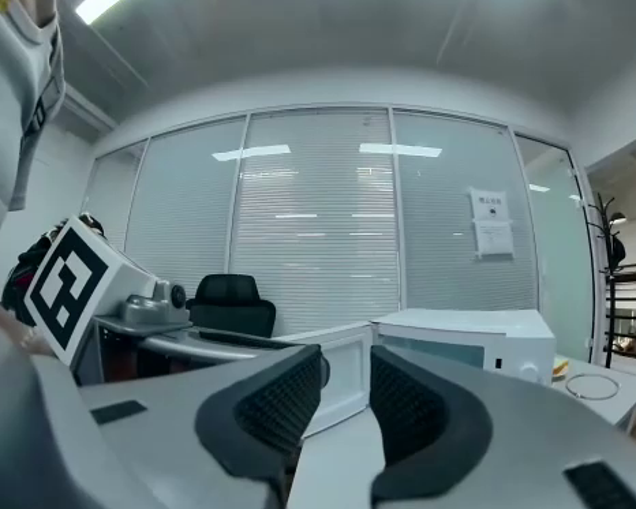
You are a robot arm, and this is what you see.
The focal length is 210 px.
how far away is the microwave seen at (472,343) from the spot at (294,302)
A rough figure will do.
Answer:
~98 cm
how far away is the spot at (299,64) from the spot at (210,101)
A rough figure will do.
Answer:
~87 cm
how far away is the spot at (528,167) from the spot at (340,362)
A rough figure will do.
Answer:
~200 cm
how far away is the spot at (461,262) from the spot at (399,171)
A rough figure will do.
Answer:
~72 cm
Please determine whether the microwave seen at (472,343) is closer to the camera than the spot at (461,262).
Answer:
yes
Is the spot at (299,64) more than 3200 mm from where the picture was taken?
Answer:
no
